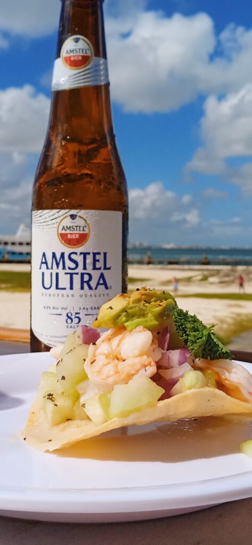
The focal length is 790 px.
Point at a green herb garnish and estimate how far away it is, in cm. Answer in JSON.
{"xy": [199, 337], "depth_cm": 38.8}
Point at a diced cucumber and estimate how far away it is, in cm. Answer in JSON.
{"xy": [133, 396], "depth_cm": 36.3}
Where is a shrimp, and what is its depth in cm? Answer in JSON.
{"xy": [121, 357], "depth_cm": 38.2}
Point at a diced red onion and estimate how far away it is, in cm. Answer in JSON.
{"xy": [175, 372], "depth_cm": 38.3}
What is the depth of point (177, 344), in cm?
39.6
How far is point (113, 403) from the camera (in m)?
0.368
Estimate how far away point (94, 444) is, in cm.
37.6
